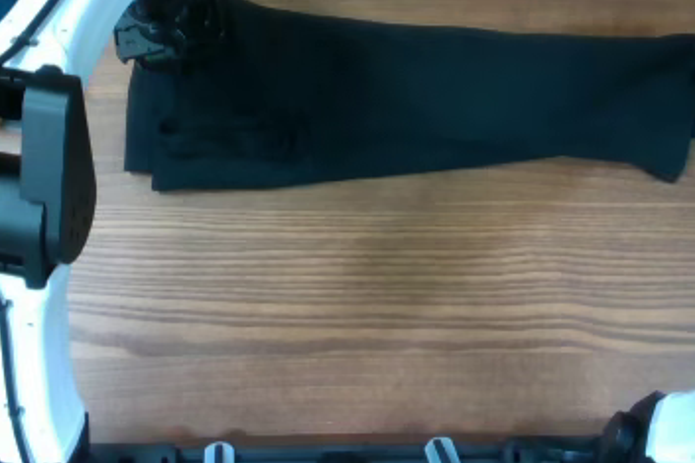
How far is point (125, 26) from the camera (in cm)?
83.7
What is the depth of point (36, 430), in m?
0.646
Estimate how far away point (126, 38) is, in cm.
83.2
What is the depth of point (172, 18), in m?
0.790
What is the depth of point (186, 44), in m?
0.822
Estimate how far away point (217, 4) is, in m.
0.834
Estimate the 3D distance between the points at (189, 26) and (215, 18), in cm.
2.5
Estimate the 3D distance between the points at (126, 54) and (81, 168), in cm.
29.8
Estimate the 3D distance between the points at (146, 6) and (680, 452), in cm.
53.8
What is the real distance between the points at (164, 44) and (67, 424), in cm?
34.0
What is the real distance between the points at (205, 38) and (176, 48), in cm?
2.9
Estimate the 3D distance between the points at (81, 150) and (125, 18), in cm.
32.5
